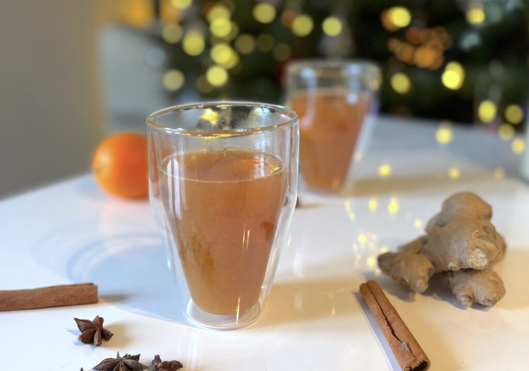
### length the clear glass mug seen at (223, 202) please
Roughly is fine. Say it as you would aloud.
Five inches.

### Judging by the image, how wide do you think the clear glass mug seen at (223, 202) is? Roughly is fine. Say it as you would aloud.
Three inches.

### Width of the star anise pod seen at (92, 331) please. Roughly is fine. Say it as you would aloud.
One inch.

### Before I do anything, I need to know how wide the ginger root is. Roughly is fine. Say it as you would aloud.
Three inches.

### Seen from the camera, which is farther off, the star anise pod seen at (92, 331) or the orange fruit?
The orange fruit.

